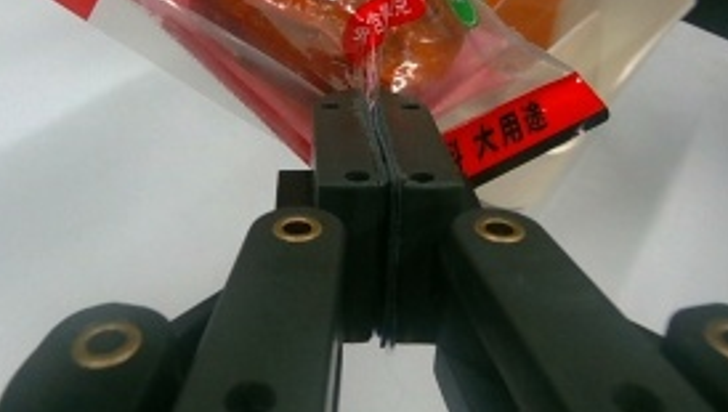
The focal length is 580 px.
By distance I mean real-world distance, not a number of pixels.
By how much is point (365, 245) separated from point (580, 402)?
0.04 m

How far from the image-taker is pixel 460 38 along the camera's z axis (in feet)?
0.45

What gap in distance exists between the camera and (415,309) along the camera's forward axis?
9.0 centimetres

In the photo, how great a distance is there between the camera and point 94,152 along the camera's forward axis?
0.914 ft

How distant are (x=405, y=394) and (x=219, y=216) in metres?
0.11

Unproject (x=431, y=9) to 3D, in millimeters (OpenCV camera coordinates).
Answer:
(16, -47, 136)

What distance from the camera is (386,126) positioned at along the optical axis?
3.99 inches

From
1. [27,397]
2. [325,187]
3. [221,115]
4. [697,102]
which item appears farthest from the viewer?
[697,102]

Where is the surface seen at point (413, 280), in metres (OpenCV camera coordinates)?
(0.007, 0.011, 0.088)

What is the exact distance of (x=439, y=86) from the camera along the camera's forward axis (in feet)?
0.42

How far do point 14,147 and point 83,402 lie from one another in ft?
0.88

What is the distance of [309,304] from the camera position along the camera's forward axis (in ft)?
0.21

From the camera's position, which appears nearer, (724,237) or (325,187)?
(325,187)

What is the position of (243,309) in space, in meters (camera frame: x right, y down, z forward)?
(-0.013, 0.011, 0.063)

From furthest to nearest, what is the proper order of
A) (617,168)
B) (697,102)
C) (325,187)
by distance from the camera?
(697,102), (617,168), (325,187)

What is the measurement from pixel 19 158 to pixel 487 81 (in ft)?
0.78

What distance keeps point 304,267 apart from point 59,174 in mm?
240

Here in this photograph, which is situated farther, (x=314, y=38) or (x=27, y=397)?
(x=314, y=38)

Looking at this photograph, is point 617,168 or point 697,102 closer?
point 617,168

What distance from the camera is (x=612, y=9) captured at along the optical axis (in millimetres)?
331

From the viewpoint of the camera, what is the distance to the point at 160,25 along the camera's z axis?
132mm

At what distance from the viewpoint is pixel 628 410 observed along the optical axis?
0.06 meters

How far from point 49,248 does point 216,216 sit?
72 mm
